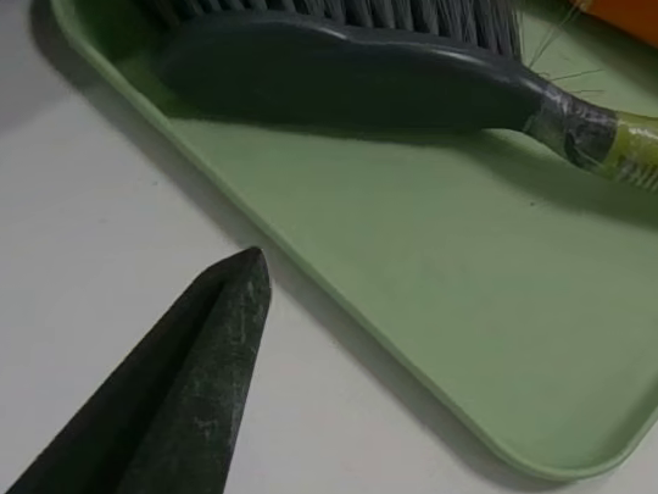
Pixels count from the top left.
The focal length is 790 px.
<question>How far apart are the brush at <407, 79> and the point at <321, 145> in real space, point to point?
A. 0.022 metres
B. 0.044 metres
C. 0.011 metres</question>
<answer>B.</answer>
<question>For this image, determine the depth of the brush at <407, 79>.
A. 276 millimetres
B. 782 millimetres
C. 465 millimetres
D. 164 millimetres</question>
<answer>A.</answer>
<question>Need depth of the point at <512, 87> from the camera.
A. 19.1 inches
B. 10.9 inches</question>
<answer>B.</answer>
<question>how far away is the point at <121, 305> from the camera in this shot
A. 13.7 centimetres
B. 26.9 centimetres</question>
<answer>B.</answer>
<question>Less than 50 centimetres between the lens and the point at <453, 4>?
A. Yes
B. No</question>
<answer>A.</answer>
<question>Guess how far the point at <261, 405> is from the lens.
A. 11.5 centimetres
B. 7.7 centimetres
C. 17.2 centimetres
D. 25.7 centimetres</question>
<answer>D.</answer>
